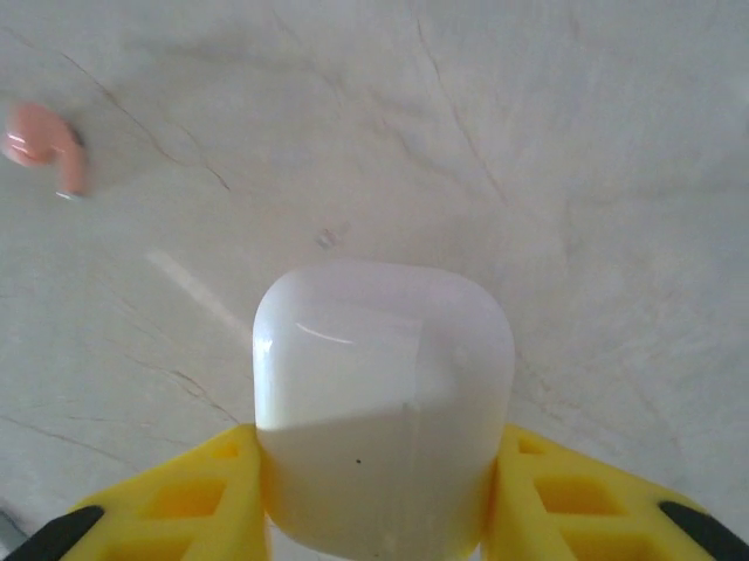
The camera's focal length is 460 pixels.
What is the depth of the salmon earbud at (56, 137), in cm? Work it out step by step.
Physical span: about 1.8 cm
Endpoints: (39, 165), (67, 121)
Apparent span = sqrt((67 - 39)^2 + (165 - 121)^2) = 52 px
Depth = focal length * physical span / apparent span = 460 * 1.8 / 52 = 15.9 cm
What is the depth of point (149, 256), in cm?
15.6
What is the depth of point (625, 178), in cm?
13.0
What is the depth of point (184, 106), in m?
0.150
